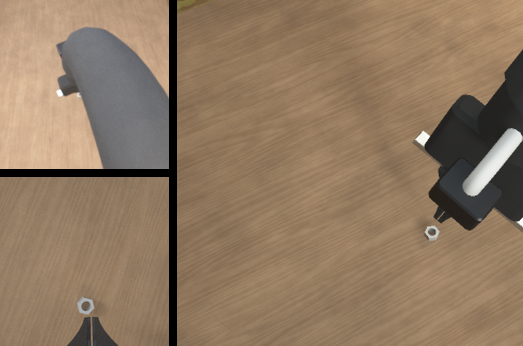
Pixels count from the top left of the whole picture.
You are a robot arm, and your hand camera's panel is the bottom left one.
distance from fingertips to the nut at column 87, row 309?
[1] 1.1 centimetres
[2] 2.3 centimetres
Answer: [2]
